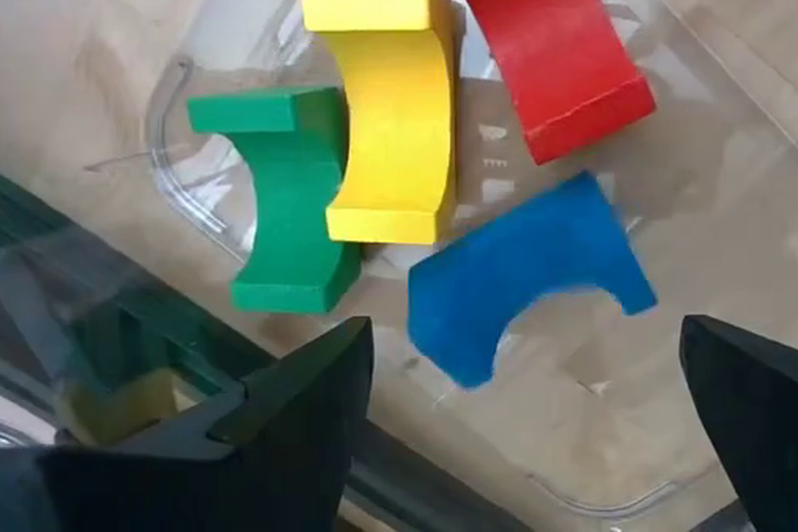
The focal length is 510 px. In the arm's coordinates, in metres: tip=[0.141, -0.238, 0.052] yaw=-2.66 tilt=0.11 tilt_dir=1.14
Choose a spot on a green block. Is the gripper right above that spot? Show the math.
Green block: at (284, 125)
Where the gripper would land: (522, 277)
Error right in the image ≈ -0.061 m
Error up in the image ≈ 0.040 m
Image right, in the arm's axes = (cos(yaw), sin(yaw)) = (cos(-2.66), sin(-2.66)) = (-0.886, -0.463)
Image up, in the arm's axes = (-sin(yaw), cos(yaw)) = (0.463, -0.886)
Move = error right × image right + error up × image up = -0.061 × (-0.886, -0.463) + 0.040 × (0.463, -0.886) = (0.073, -0.007) m
Target = tip + move = (0.141, -0.238) + (0.073, -0.007) = (0.214, -0.245) m
Distance to move = √(0.073² + (-0.007)²) = 0.073 m
Lined up (within 0.02 m)? 0.073 ≥ 0.02, so no
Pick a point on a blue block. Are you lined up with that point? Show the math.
Blue block: at (553, 247)
Where the gripper would land: (522, 277)
Error right in the image ≈ 0.008 m
Error up in the image ≈ 0.008 m
Image right, in the arm's axes = (cos(yaw), sin(yaw)) = (cos(-2.66), sin(-2.66)) = (-0.886, -0.463)
Image up, in the arm's axes = (-sin(yaw), cos(yaw)) = (0.463, -0.886)
Move = error right × image right + error up × image up = 0.008 × (-0.886, -0.463) + 0.008 × (0.463, -0.886) = (-0.003, -0.011) m
Target = tip + move = (0.141, -0.238) + (-0.003, -0.011) = (0.138, -0.249) m
Distance to move = √((-0.003)² + (-0.011)²) = 0.011 m
Lined up (within 0.02 m)? 0.011 < 0.02, so yes
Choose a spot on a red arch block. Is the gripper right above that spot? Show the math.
Red arch block: at (573, 77)
Where the gripper would land: (522, 277)
Error right in the image ≈ 0.010 m
Error up in the image ≈ 0.051 m
Image right, in the arm's axes = (cos(yaw), sin(yaw)) = (cos(-2.66), sin(-2.66)) = (-0.886, -0.463)
Image up, in the arm's axes = (-sin(yaw), cos(yaw)) = (0.463, -0.886)
Move = error right × image right + error up × image up = 0.010 × (-0.886, -0.463) + 0.051 × (0.463, -0.886) = (0.015, -0.050) m
Target = tip + move = (0.141, -0.238) + (0.015, -0.050) = (0.156, -0.288) m
Distance to move = √(0.015² + (-0.050)²) = 0.052 m
Lined up (within 0.02 m)? 0.052 ≥ 0.02, so no
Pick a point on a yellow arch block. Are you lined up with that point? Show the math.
Yellow arch block: at (384, 27)
Where the gripper would land: (522, 277)
Error right in the image ≈ -0.033 m
Error up in the image ≈ 0.062 m
Image right, in the arm's axes = (cos(yaw), sin(yaw)) = (cos(-2.66), sin(-2.66)) = (-0.886, -0.463)
Image up, in the arm's axes = (-sin(yaw), cos(yaw)) = (0.463, -0.886)
Move = error right × image right + error up × image up = -0.033 × (-0.886, -0.463) + 0.062 × (0.463, -0.886) = (0.058, -0.040) m
Target = tip + move = (0.141, -0.238) + (0.058, -0.040) = (0.199, -0.278) m
Distance to move = √(0.058² + (-0.040)²) = 0.070 m
Lined up (within 0.02 m)? 0.070 ≥ 0.02, so no
